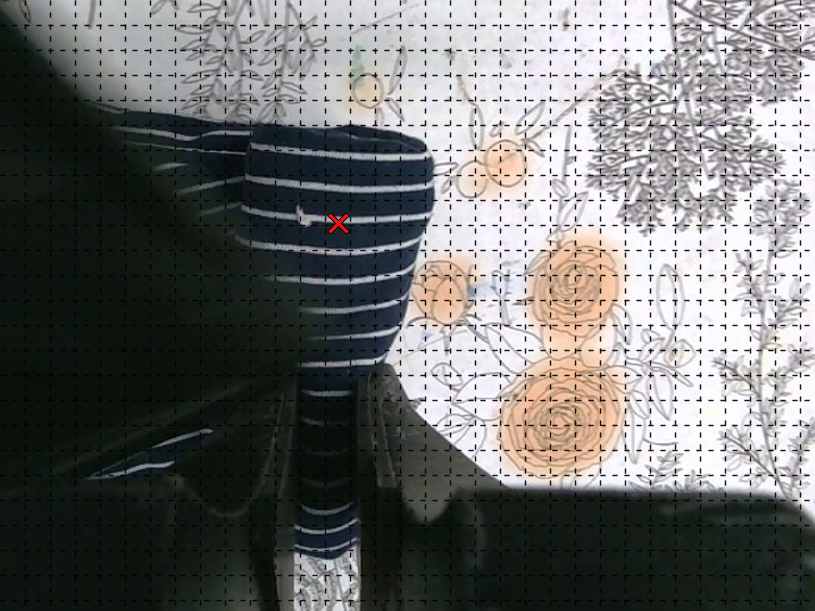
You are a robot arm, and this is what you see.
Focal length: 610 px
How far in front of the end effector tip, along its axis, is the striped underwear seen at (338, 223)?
~1.0 cm
